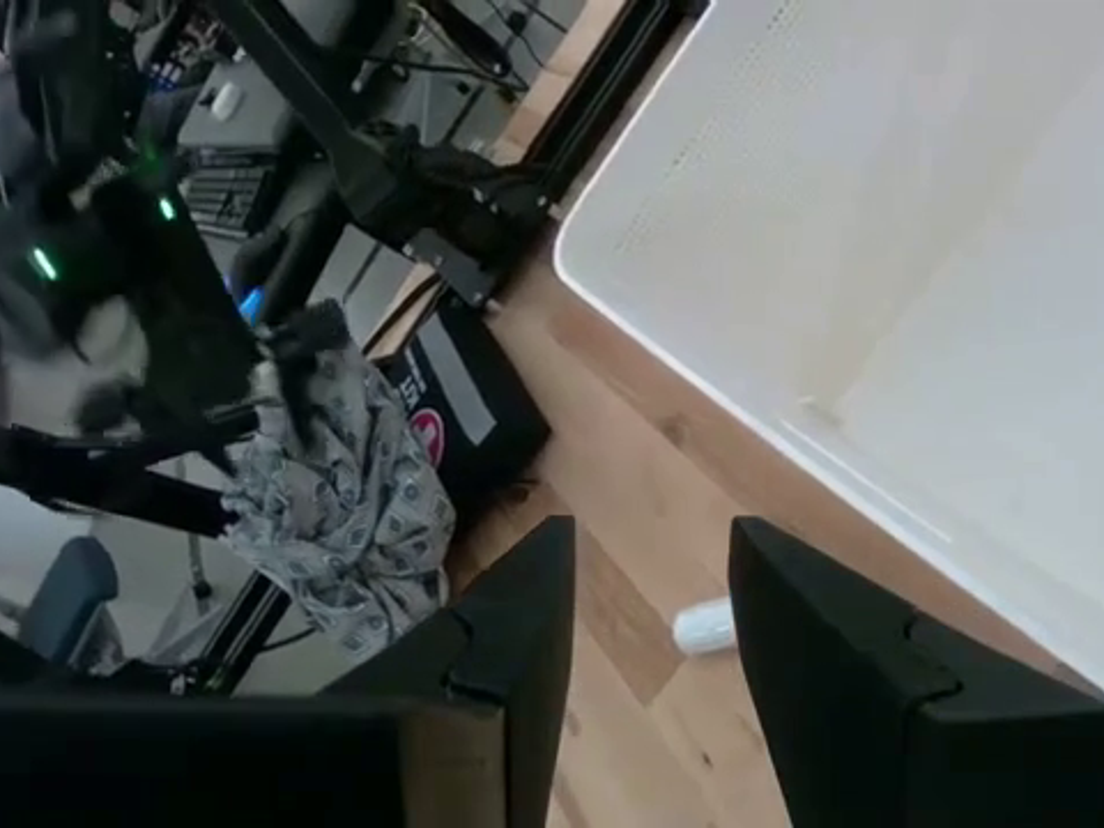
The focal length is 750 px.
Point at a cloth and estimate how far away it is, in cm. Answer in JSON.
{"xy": [343, 527], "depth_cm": 55.0}
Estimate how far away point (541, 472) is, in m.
0.61
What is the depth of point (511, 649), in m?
0.07
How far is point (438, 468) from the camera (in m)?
0.60
